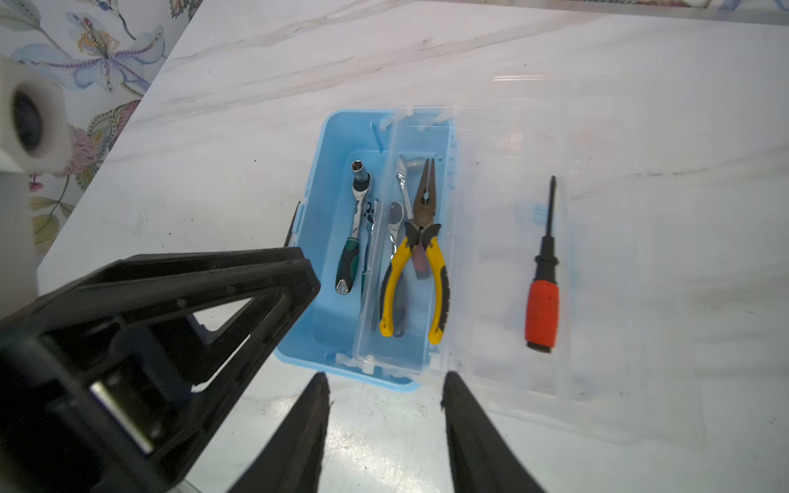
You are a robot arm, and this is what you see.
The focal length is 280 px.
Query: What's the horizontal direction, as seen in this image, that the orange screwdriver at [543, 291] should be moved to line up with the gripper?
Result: left
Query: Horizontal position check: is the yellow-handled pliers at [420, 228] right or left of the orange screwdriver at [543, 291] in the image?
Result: left
